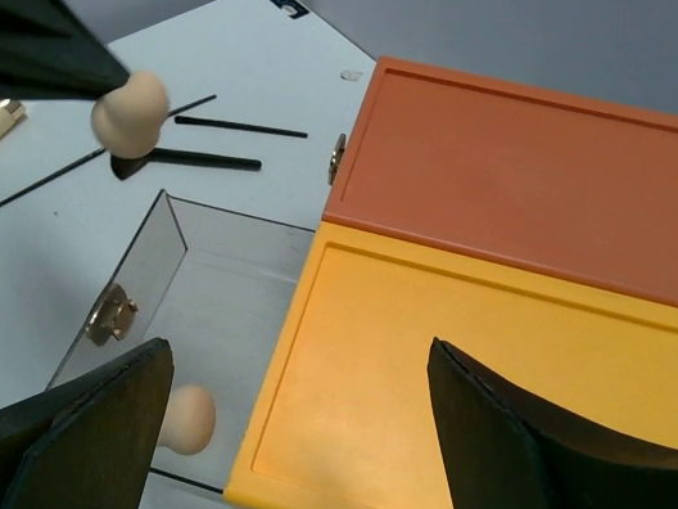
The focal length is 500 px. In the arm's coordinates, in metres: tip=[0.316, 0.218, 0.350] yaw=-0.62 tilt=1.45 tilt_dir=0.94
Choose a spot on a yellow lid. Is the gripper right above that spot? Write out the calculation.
Yellow lid: at (338, 459)
Going straight down, the gripper lands at: (295, 446)
Offset right in the image: about 0.020 m
Offset up in the image: about -0.005 m
Image right, in the arm's axes = (cos(yaw), sin(yaw)) = (cos(-0.62), sin(-0.62)) = (0.814, -0.581)
Image up, in the arm's axes = (-sin(yaw), cos(yaw)) = (0.581, 0.814)
Move = offset right * image right + offset up * image up = 0.020 * (0.814, -0.581) + (-0.005) * (0.581, 0.814) = (0.013, -0.016) m
New position = tip + move = (0.316, 0.218) + (0.013, -0.016) = (0.329, 0.202) m
Distance to move = sqrt(0.013^2 + (-0.016)^2) = 0.021 m
Lined up (within 0.02 m)? 0.021 >= 0.02, so no
